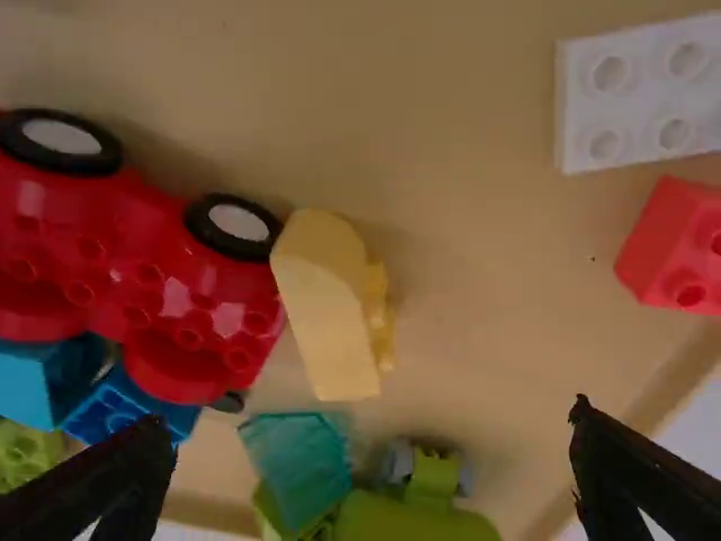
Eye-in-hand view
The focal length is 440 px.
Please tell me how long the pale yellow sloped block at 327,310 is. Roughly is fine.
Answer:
58 mm
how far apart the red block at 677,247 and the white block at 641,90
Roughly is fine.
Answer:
42 mm
